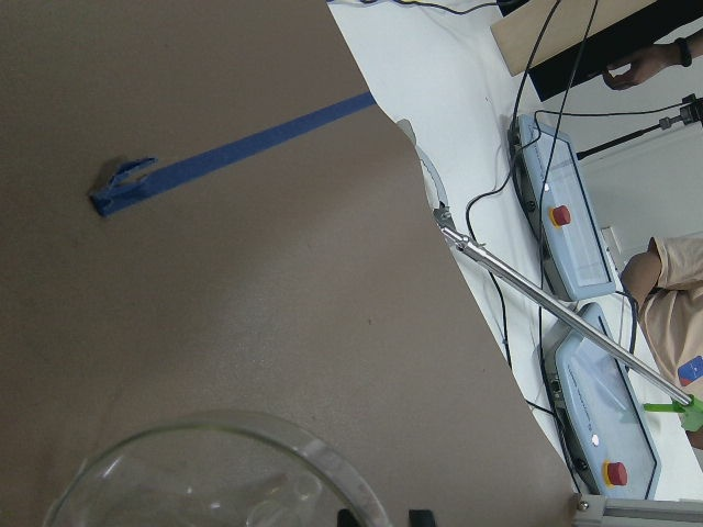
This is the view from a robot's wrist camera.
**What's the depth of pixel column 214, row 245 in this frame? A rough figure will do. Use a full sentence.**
From the viewpoint of this photo, pixel column 214, row 245 is 24 cm away.

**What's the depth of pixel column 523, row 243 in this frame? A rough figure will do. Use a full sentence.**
From the viewpoint of this photo, pixel column 523, row 243 is 74 cm away.

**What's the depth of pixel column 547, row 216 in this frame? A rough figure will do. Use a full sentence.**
From the viewpoint of this photo, pixel column 547, row 216 is 75 cm away.

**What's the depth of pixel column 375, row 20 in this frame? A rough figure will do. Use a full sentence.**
From the viewpoint of this photo, pixel column 375, row 20 is 59 cm away.

